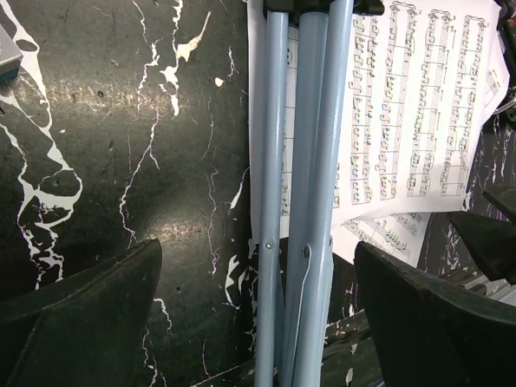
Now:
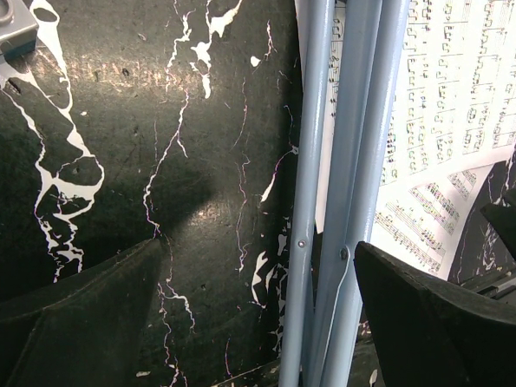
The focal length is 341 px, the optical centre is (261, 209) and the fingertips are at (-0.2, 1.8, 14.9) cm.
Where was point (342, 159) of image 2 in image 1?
[301, 167]
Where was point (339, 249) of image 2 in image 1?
[302, 248]
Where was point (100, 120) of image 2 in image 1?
[77, 136]
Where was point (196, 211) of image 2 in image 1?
[169, 218]
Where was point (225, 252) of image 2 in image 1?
[198, 256]
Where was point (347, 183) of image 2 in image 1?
[307, 187]
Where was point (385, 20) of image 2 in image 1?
[331, 45]
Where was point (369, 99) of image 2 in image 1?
[319, 115]
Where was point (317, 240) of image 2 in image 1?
[283, 244]
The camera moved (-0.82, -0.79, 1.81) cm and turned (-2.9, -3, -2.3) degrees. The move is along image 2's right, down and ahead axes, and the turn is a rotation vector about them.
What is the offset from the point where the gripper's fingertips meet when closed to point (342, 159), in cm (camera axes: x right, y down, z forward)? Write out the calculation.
Match in image 1: (301, 167)
Lens distortion: small
Without the rotation = (301, 167) rotated by (2.9, 3, 2.3) degrees = (322, 151)
Disparity in x = 322 - 342 = -20 px
Pixels from centre = 322 - 261 = 61 px
Depth = (focal length × move right - pixels from centre × move ahead) / disparity = (341 × (-0.82) - 61 × 1.81) / (-20) = (-279.62 - 110.41) / (-20) = -390.03 / (-20) = 19.5 cm
Right of the camera = (x - centre x) × depth / focal length = (342 - 261) × 19.5 / 341 = 4.6 cm
Down from the camera = (y - centre y) × depth / focal length = (159 - 209) × 19.5 / 341 = -2.9 cm
Offset = (right, down, depth) - fingertips = (4.6, -2.9, 19.5) - (-0.2, 1.8, 14.9) = (4.8, -4.7, 4.6) cm
Between the fingers? no
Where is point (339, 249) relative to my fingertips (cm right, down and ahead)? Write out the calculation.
Match in image 1: (302, 248)
Lens distortion: small
Without the rotation = (302, 248) rotated by (2.9, 3, 2.3) degrees = (319, 233)
Disparity in x = 319 - 339 = -20 px
Pixels from centre = 319 - 261 = 58 px
Depth = (focal length × move right - pixels from centre × move ahead) / disparity = (341 × (-0.82) - 58 × 1.81) / (-20) = (-279.62 - 104.98) / (-20) = -384.6 / (-20) = 19.2 cm
Right of the camera = (x - centre x) × depth / focal length = (339 - 261) × 19.2 / 341 = 4.4 cm
Down from the camera = (y - centre y) × depth / focal length = (249 - 209) × 19.2 / 341 = 2.3 cm
Offset = (right, down, depth) - fingertips = (4.4, 2.3, 19.2) - (-0.2, 1.8, 14.9) = (4.6, 0.5, 4.3) cm
Between the fingers? no
